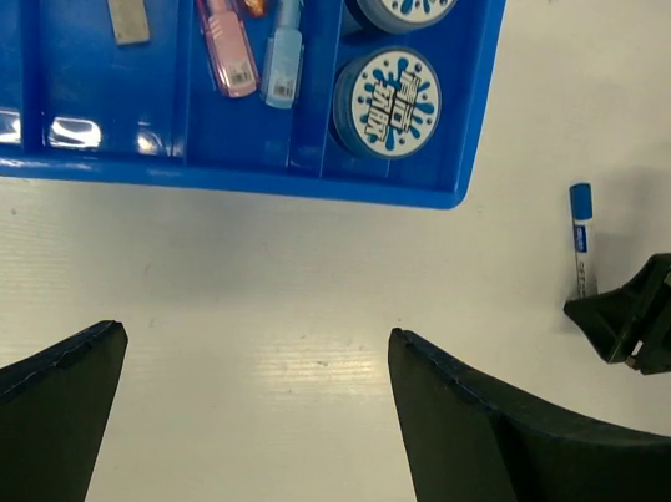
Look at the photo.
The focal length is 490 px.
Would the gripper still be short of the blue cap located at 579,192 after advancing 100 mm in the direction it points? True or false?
True
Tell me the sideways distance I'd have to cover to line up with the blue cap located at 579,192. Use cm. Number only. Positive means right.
+27.6
